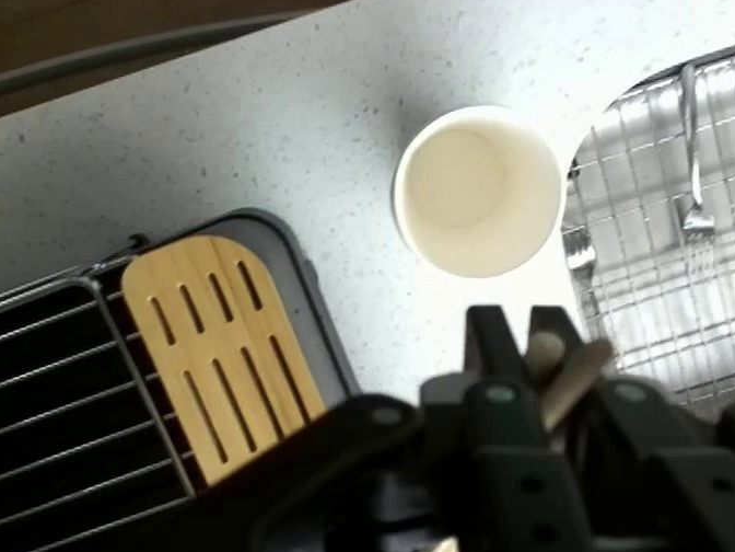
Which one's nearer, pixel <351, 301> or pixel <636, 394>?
Pixel <636, 394>.
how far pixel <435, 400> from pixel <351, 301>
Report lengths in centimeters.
40.3 cm.
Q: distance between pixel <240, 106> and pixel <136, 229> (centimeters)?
10.6 cm.
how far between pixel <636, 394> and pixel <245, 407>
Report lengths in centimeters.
24.7 cm.
